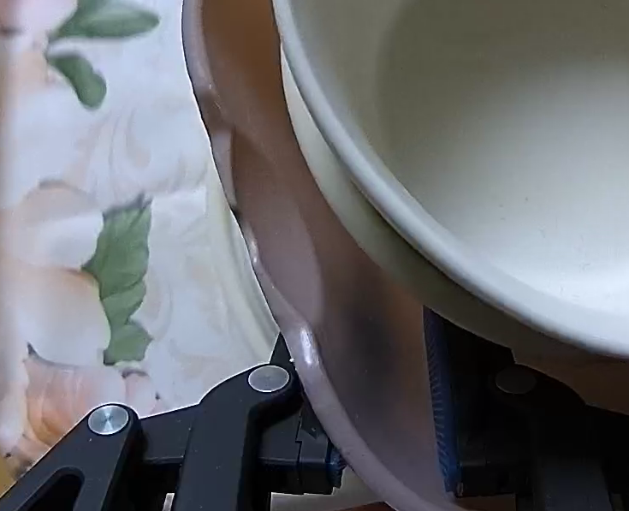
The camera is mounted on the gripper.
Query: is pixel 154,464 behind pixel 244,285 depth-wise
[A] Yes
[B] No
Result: B
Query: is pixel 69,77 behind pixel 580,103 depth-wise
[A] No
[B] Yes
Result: B
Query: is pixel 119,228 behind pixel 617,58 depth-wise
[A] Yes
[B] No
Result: A
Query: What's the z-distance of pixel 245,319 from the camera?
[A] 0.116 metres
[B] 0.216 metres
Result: B
